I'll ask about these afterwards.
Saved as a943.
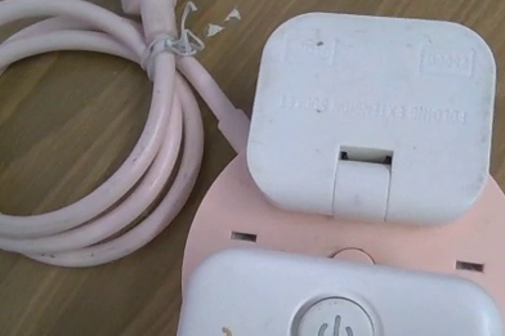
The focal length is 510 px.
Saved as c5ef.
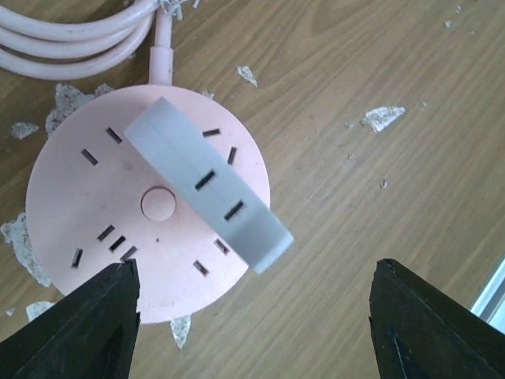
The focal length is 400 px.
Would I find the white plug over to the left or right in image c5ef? left
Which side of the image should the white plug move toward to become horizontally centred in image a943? left
